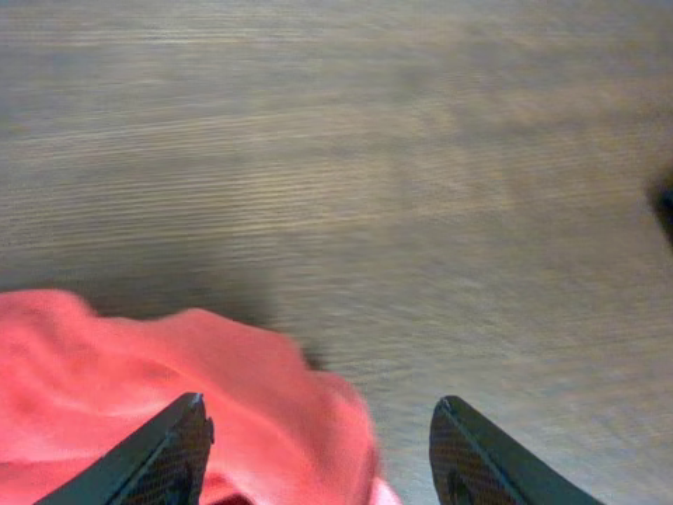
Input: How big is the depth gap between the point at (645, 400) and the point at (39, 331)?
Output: Approximately 3.9 centimetres.
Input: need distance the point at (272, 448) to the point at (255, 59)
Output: Around 19.5 centimetres, point to point.
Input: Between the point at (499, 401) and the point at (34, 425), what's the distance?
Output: It's about 19.2 centimetres.
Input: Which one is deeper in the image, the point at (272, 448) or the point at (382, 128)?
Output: Looks like the point at (382, 128).
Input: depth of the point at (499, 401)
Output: That's 20.6 centimetres.
